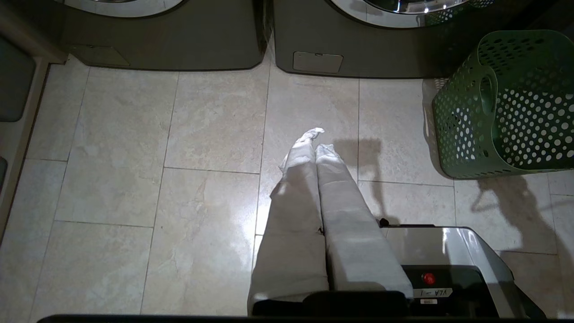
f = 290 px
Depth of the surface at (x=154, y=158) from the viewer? 104.3 cm
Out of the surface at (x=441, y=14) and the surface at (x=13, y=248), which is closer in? The surface at (x=441, y=14)
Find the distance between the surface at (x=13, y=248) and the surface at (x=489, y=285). 145.0 cm
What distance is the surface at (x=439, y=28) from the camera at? 82.0 cm
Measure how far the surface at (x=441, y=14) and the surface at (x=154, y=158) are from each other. 99.3 cm
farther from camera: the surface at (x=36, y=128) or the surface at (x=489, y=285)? The surface at (x=36, y=128)
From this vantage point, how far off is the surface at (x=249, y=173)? 102.9 cm
